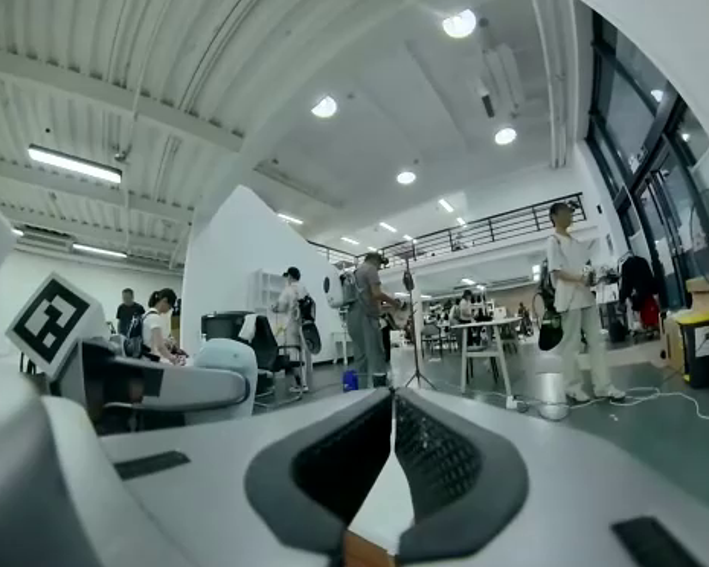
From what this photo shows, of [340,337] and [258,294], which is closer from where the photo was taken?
[258,294]

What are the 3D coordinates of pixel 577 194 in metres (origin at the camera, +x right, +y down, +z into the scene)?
(5.600, -2.284, 3.985)

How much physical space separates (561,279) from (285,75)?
2.705 m

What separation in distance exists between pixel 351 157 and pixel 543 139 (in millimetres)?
5283

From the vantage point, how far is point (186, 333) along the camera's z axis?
107.43 inches

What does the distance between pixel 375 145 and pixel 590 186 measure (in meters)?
5.434

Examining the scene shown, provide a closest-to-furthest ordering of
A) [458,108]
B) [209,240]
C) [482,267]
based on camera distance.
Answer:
[209,240], [458,108], [482,267]

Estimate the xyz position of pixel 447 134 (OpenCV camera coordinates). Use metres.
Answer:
(2.236, -3.767, 4.826)

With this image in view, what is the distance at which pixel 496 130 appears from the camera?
4268mm

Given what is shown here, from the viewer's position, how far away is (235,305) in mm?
3708

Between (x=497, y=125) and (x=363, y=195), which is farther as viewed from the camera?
(x=363, y=195)

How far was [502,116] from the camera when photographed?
151.87 inches

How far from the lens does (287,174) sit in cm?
680.6

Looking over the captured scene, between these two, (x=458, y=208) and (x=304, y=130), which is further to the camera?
(x=458, y=208)

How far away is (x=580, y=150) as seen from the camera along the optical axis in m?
3.212

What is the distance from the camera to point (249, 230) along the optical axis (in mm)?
4256

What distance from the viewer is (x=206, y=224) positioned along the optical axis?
320.9 cm

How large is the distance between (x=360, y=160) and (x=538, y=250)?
17.936ft

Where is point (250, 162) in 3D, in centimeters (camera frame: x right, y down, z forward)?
(-105.7, -117.4, 207.0)

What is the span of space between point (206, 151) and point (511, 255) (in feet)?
21.272

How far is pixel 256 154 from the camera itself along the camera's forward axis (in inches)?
77.70

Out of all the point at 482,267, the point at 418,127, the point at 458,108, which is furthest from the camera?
the point at 482,267

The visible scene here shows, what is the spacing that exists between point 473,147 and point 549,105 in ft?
7.141
